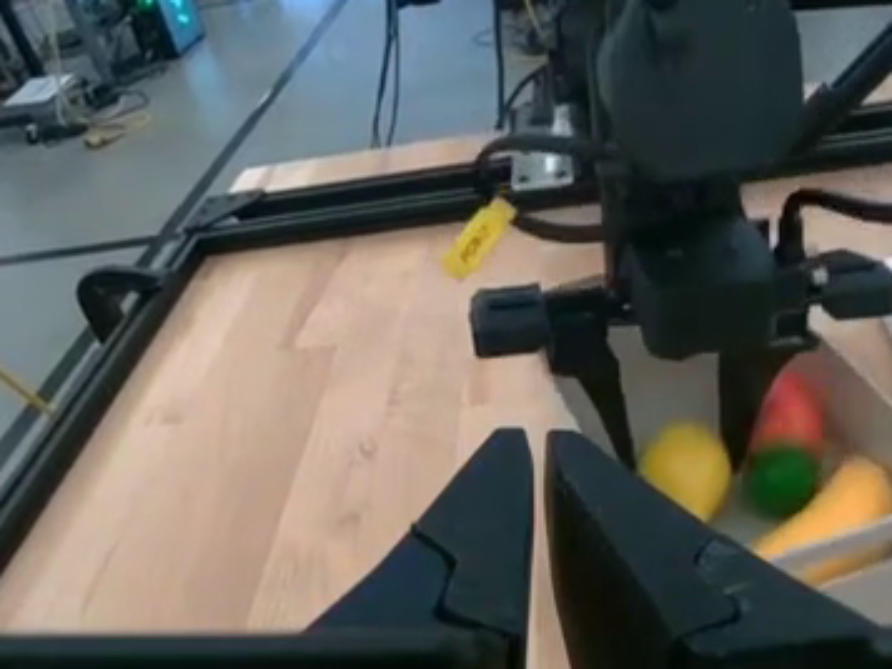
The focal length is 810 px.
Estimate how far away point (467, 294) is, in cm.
58.7
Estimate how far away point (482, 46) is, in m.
3.833
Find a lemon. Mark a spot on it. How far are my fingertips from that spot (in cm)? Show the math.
Where the fingertips would meet: pixel (542, 473), depth ~ 11.0 cm
Lemon: pixel (687, 464), depth ~ 36.3 cm
Ahead = object depth - fingertip depth = 36.3 - 11.0 = 25.3 cm
Right of the fingertips ~ 8.9 cm
Down from the fingertips ~ 4.1 cm
Straight-line distance = sqrt(ahead**2 + right**2 + down**2) = sqrt(25.3**2 + 8.9**2 + 4.1**2) = 27.1 cm
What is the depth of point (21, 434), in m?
2.065
